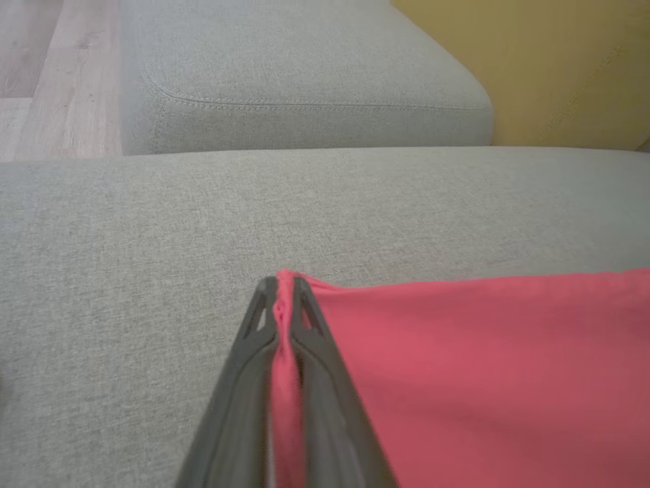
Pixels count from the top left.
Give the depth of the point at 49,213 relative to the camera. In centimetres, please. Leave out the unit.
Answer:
17.5
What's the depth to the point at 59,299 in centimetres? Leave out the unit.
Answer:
14.2
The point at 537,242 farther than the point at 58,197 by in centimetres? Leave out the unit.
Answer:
7.3
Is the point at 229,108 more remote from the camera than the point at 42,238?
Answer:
yep
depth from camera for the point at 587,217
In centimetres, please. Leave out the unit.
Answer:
30.3
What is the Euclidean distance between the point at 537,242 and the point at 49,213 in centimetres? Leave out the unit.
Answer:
32.7
